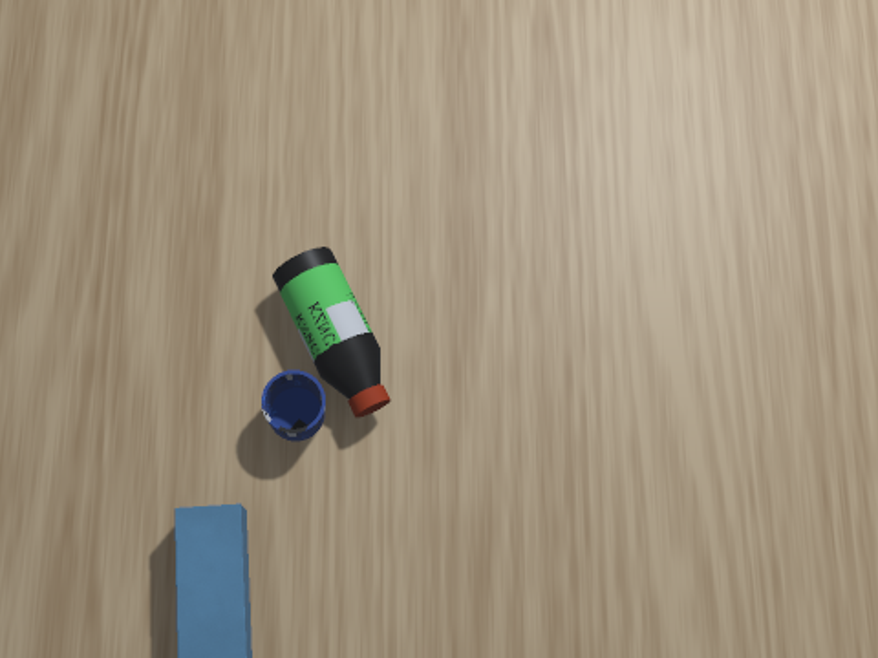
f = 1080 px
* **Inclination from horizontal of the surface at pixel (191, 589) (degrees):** 0
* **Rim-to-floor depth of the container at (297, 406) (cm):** 4.1
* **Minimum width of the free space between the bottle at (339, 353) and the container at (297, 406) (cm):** 0.6
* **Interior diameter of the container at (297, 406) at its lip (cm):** 4.2
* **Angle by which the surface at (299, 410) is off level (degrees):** 0
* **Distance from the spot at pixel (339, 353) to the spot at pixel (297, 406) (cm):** 6.5
